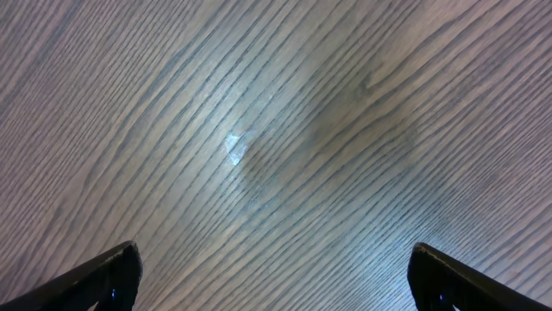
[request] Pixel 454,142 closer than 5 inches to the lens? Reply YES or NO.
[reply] NO.
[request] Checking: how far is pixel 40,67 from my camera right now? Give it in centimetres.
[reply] 22.0 centimetres.
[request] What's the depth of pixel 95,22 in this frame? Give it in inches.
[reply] 8.3 inches.
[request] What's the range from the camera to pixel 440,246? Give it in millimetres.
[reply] 219 millimetres.
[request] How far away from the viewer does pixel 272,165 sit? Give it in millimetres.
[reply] 219 millimetres.
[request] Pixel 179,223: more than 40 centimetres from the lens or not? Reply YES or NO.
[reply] NO.
